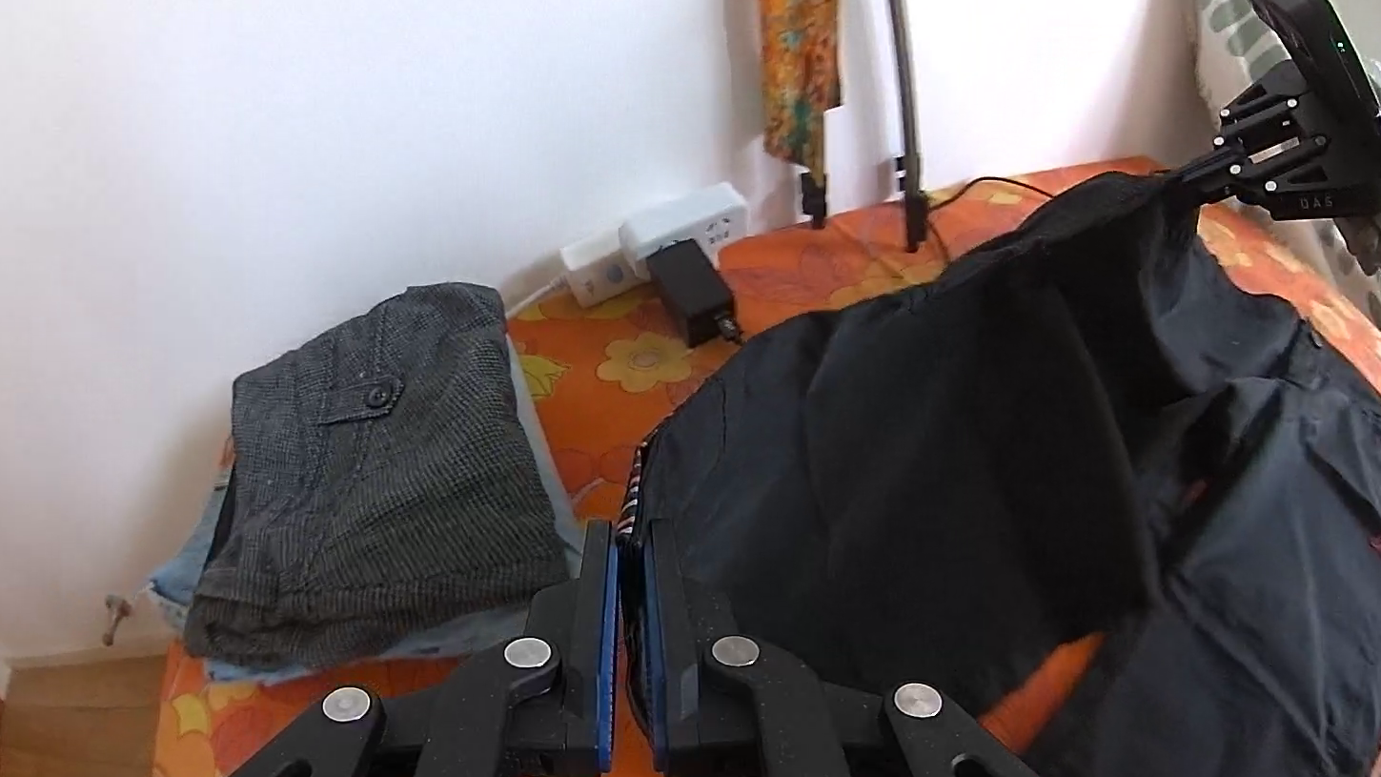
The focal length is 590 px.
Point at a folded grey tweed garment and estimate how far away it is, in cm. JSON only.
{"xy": [375, 459], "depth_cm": 29.0}
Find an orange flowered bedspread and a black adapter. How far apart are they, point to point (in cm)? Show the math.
Orange flowered bedspread: at (622, 363), depth ≈ 39.6 cm
Black adapter: at (689, 296), depth ≈ 37.3 cm
Difference in the image plane ≈ 6.0 cm
Depth difference = 39.6 - 37.3 = 2.3 cm
Straight-line distance = √(difference in the image plane² + depth difference²) = √(6.0² + 2.3²) = 6.4 cm
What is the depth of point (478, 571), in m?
0.229
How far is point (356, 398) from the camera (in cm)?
32.3
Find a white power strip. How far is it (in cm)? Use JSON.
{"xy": [660, 235], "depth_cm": 39.4}
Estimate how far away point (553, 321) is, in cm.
45.3
